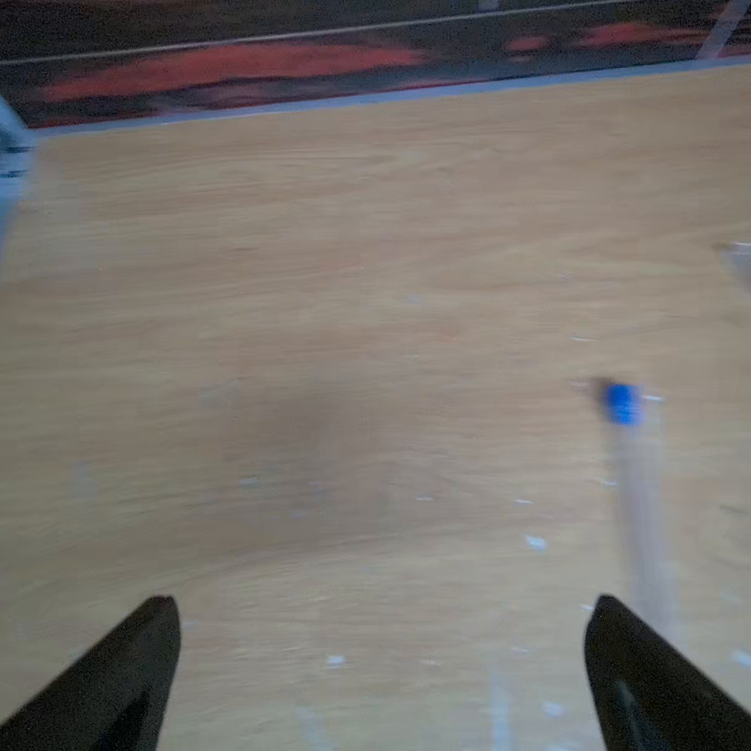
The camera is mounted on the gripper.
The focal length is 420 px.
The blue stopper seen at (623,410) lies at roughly 25.0 cm from the camera.
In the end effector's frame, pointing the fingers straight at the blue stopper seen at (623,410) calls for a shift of 14.8 cm to the right and 4.0 cm down.
